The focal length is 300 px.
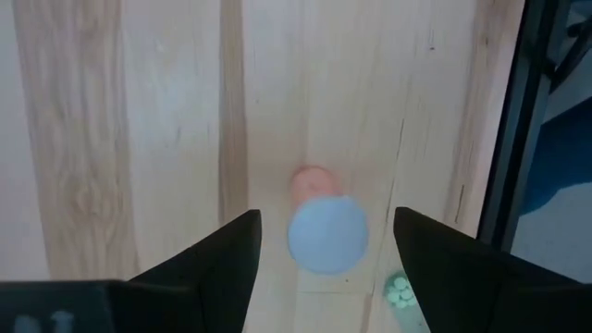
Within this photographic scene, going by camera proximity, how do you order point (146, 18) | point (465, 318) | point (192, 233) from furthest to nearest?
point (192, 233) → point (146, 18) → point (465, 318)

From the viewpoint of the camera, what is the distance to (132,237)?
16.0 centimetres

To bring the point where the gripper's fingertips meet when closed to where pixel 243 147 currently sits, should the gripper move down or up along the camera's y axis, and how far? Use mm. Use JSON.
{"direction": "up", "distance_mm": 30}

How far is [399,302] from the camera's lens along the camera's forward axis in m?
0.171

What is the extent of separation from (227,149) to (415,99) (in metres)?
0.098

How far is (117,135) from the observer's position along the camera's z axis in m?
0.148

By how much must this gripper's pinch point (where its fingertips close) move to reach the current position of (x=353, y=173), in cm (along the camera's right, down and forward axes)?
(1.9, -1.7, 4.8)

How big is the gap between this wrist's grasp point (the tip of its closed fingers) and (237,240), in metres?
0.040

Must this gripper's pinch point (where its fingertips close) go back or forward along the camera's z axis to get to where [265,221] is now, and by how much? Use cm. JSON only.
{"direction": "forward", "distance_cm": 5.2}

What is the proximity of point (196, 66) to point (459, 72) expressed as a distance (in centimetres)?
12.9

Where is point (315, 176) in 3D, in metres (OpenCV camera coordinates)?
(0.008, 0.003, 0.145)

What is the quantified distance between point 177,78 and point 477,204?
0.171 metres

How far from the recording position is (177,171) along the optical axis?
153mm

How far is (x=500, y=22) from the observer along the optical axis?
144mm

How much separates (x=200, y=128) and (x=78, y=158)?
64 millimetres

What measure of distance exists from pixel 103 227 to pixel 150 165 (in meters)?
0.044

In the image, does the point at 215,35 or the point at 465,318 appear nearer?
the point at 465,318

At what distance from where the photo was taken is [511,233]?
167 millimetres

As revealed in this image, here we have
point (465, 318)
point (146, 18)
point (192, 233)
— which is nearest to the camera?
point (465, 318)

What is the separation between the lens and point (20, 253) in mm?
159

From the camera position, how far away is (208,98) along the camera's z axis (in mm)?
146

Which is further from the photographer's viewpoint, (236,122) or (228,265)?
(236,122)

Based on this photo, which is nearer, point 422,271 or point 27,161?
point 422,271

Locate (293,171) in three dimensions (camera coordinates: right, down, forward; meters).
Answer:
(-0.003, 0.001, 0.156)

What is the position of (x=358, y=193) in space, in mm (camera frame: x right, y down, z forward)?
(32, 13, 160)

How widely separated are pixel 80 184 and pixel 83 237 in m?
0.029

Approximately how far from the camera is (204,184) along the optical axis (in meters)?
0.156
